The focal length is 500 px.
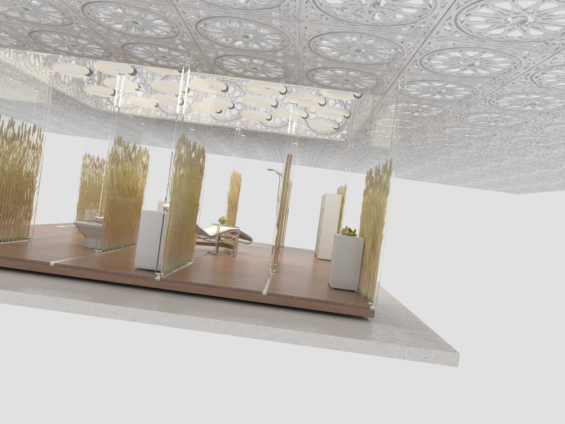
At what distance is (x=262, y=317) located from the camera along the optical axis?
5111 millimetres

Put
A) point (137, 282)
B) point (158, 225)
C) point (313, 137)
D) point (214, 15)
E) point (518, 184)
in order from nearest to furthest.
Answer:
point (214, 15), point (137, 282), point (158, 225), point (313, 137), point (518, 184)

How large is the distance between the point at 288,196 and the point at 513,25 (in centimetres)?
799

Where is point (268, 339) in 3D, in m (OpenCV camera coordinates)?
(-0.14, 1.22, 4.75)

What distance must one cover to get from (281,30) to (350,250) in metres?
3.00

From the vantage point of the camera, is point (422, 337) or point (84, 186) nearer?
point (422, 337)

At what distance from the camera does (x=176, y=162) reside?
5791 mm

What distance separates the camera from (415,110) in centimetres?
783

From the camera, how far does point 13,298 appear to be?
482 cm

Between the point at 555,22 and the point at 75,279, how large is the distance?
5513mm

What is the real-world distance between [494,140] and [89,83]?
29.3 ft

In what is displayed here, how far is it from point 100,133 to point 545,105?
399 inches

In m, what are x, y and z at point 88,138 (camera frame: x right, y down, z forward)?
(-4.68, -1.78, 12.02)

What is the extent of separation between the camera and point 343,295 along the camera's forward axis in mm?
6217

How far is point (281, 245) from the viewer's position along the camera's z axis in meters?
11.9

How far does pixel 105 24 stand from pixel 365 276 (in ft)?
14.1

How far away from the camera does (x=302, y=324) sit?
505cm

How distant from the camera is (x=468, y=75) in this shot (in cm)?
576

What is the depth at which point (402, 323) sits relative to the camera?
581cm

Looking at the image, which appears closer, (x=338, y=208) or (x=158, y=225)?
(x=158, y=225)

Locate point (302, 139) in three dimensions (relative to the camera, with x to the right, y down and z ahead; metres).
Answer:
(0.50, -1.82, 12.44)

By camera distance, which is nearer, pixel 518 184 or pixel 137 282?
pixel 137 282

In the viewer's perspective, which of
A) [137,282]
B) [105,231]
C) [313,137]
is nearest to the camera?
[137,282]
